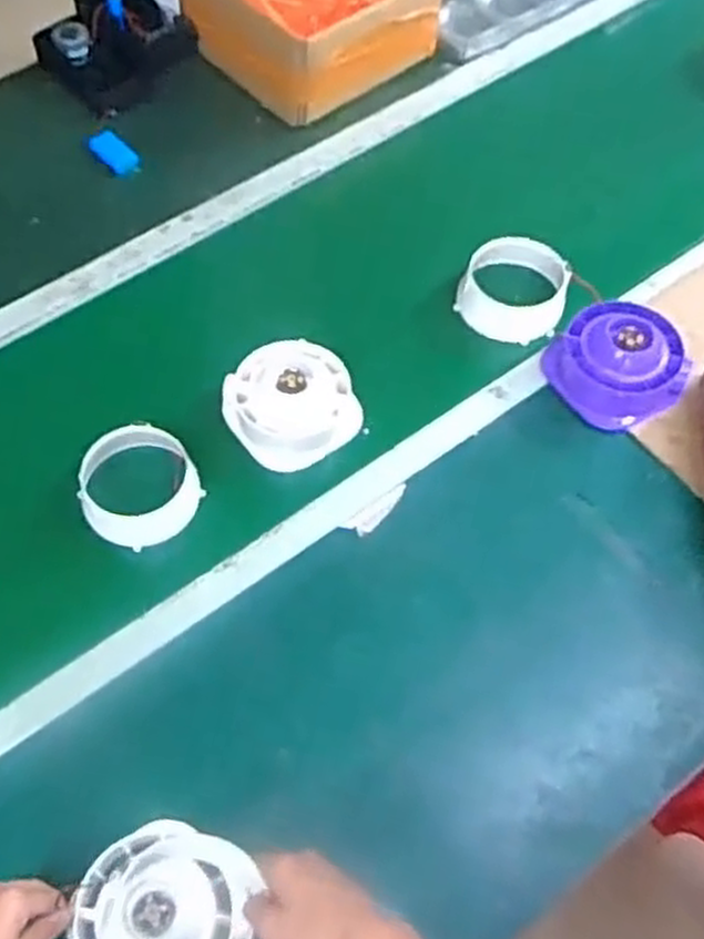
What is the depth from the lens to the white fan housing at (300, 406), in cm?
96.7
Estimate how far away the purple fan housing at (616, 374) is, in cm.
97.0
